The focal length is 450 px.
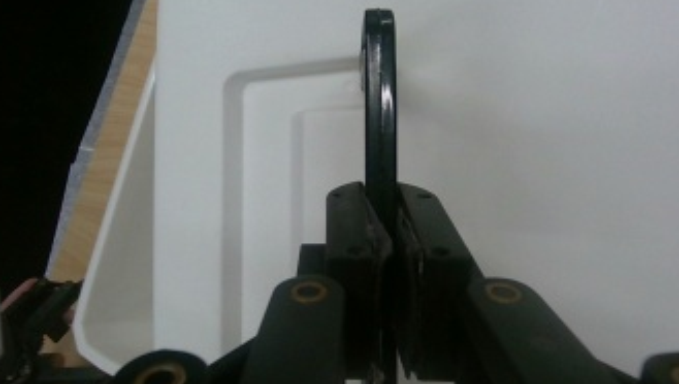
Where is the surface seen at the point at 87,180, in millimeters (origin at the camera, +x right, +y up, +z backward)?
(-289, 13, -513)

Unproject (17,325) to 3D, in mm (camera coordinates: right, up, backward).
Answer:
(-254, -105, -350)

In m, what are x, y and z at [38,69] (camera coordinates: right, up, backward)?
(-0.683, 0.278, -1.010)

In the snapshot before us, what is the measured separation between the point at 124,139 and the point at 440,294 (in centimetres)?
50.4

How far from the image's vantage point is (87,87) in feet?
3.694

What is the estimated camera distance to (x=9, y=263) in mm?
1052

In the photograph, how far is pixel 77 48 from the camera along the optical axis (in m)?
1.078

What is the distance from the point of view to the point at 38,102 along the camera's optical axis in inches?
40.47

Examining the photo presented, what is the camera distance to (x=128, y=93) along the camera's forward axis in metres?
0.511

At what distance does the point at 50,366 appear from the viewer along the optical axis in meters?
0.344

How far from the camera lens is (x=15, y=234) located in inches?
41.32

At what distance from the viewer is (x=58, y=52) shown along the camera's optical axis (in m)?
1.041

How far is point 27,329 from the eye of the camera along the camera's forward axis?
0.351 meters

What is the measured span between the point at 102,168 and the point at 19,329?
8.23 inches

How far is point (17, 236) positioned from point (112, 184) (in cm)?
77.0

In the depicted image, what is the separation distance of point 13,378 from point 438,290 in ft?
1.227
